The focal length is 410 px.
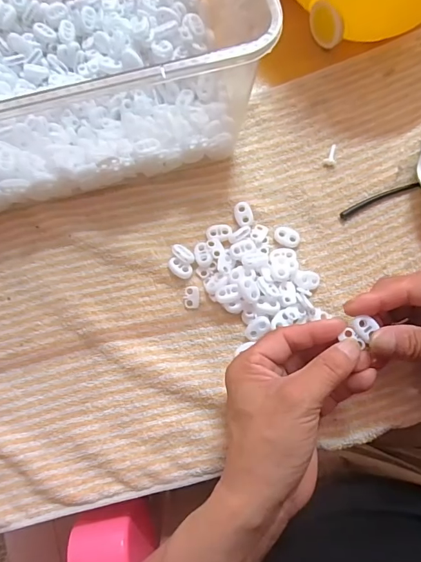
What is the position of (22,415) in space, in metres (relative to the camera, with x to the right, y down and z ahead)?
(-0.154, 0.111, 0.325)

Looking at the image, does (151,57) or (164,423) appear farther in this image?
(151,57)

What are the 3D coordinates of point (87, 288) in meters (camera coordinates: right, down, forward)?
(-0.107, 0.008, 0.353)

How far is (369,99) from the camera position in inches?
15.38

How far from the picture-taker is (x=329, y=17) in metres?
0.381

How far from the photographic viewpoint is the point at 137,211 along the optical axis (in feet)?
1.220

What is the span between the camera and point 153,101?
380 millimetres

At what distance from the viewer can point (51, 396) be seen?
329 mm

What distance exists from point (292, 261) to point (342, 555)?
22.3 centimetres

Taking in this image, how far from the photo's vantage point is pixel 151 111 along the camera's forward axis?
0.374 meters

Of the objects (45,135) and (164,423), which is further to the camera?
(45,135)

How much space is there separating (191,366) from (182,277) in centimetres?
7.5

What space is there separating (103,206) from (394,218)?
0.259 meters

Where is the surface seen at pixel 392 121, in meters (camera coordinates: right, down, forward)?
(0.168, -0.146, 0.386)

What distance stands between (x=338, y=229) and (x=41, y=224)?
26.5cm

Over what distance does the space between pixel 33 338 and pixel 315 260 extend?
25.0 centimetres

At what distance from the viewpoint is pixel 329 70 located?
399mm

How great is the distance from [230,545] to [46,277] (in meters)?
0.257

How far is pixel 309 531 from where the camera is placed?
302mm

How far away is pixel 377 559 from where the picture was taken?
27.5 cm

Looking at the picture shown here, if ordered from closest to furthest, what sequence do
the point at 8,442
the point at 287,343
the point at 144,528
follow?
the point at 287,343 < the point at 8,442 < the point at 144,528

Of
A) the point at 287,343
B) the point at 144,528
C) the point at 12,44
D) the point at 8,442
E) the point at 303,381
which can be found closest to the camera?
the point at 303,381
